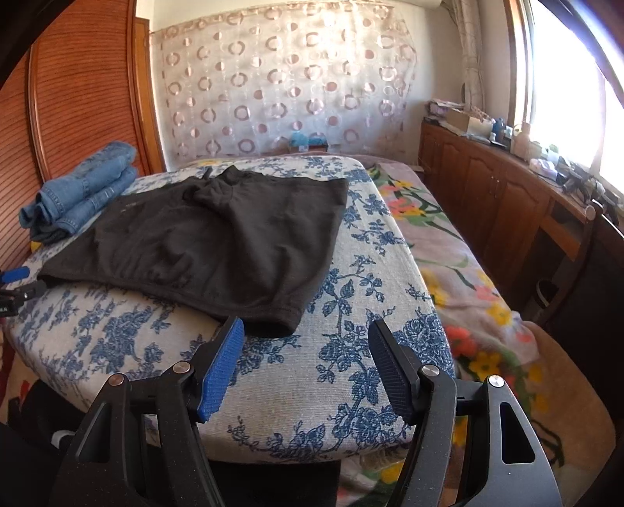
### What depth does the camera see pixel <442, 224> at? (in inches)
30.0 in

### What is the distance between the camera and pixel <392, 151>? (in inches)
75.5 in

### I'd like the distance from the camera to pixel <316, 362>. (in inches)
5.3 in

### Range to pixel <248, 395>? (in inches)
4.7 in

